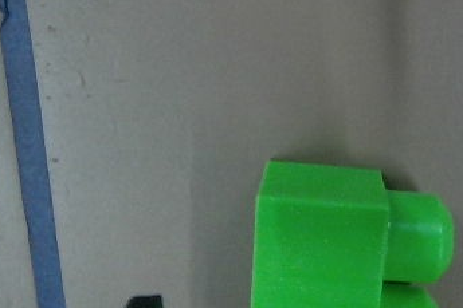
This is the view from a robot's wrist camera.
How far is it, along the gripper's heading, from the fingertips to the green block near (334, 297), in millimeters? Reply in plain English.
The forward distance from the fingertips along the gripper's axis to the green block near (334, 297) is 18 millimeters.
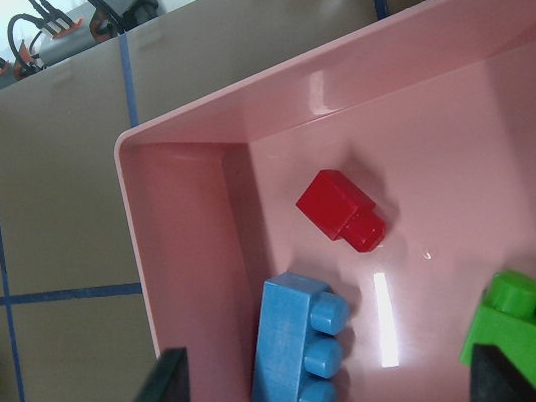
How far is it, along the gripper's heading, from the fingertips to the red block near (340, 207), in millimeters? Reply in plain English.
The forward distance from the fingertips along the gripper's axis to the red block near (340, 207) is 148 millimeters.
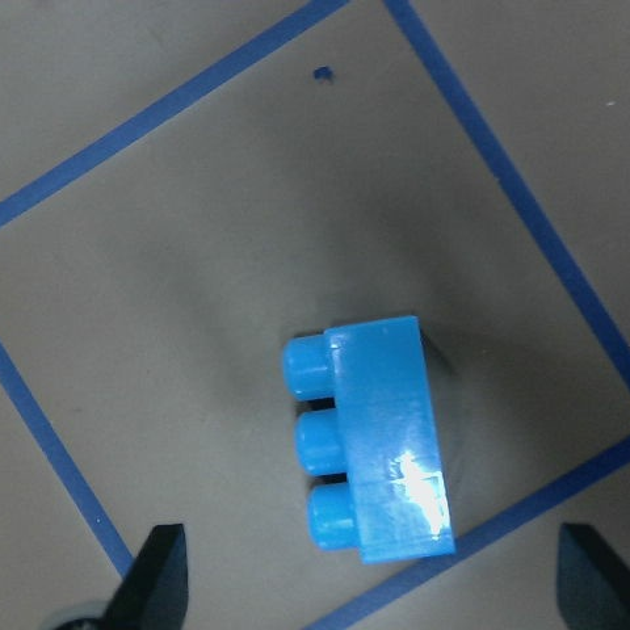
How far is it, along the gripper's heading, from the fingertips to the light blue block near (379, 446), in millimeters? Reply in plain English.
The forward distance from the fingertips along the gripper's axis to the light blue block near (379, 446) is 69 millimeters.
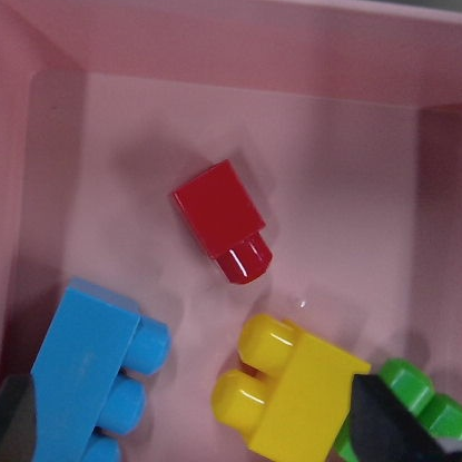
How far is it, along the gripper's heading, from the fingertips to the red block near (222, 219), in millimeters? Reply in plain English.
The forward distance from the fingertips along the gripper's axis to the red block near (222, 219) is 116 millimeters.
